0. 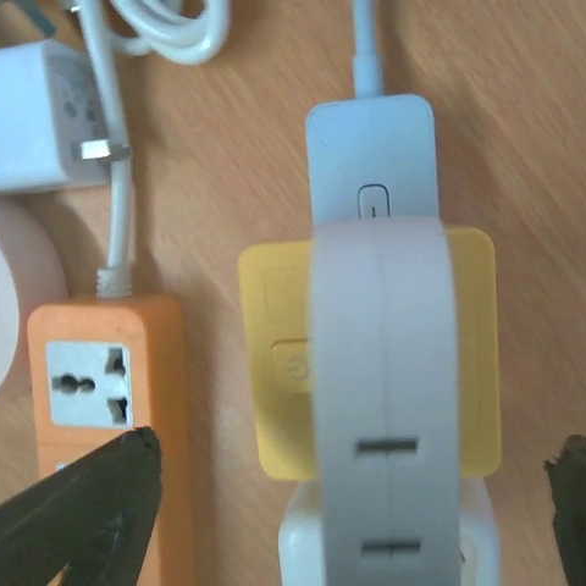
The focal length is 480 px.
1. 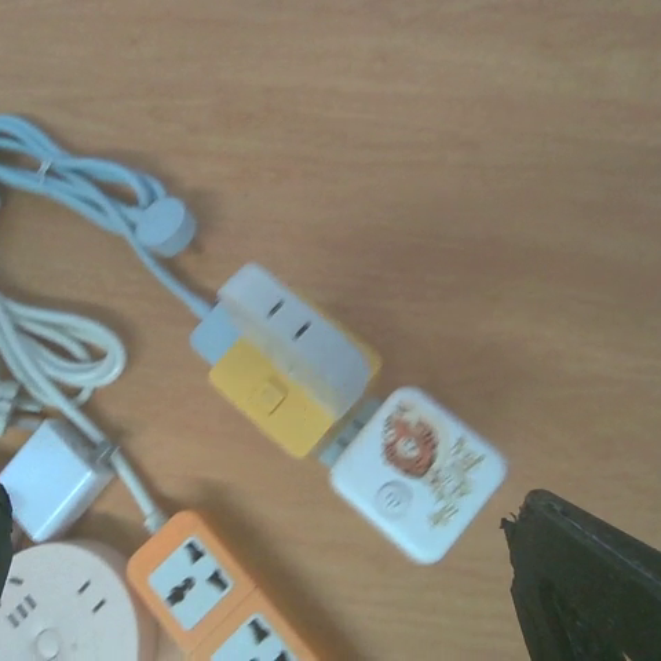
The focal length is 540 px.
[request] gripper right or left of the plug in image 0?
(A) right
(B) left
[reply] A
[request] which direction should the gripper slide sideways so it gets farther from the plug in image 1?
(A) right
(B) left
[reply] A
